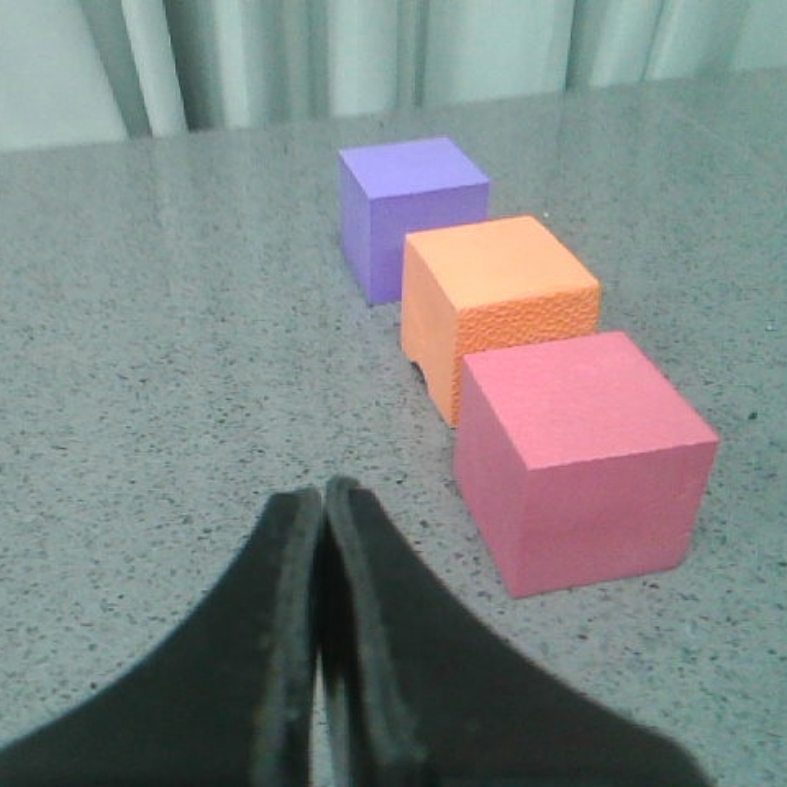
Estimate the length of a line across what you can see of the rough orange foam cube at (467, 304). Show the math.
Actual size ≈ 8.2 cm
Edges: (404, 348), (560, 242)
Size in the image = √((560 - 404)² + (348 - 242)²) = 189 px
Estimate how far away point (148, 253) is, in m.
0.468
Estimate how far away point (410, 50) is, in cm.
65.1
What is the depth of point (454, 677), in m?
0.070
